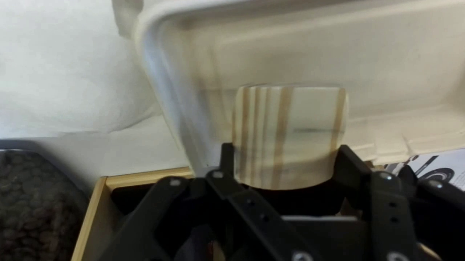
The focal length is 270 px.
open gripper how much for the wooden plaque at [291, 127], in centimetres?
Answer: Just about 6.5 cm.
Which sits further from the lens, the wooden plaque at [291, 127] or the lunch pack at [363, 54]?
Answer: It would be the lunch pack.
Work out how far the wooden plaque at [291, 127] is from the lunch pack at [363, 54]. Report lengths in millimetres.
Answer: About 82 mm, straight-line.
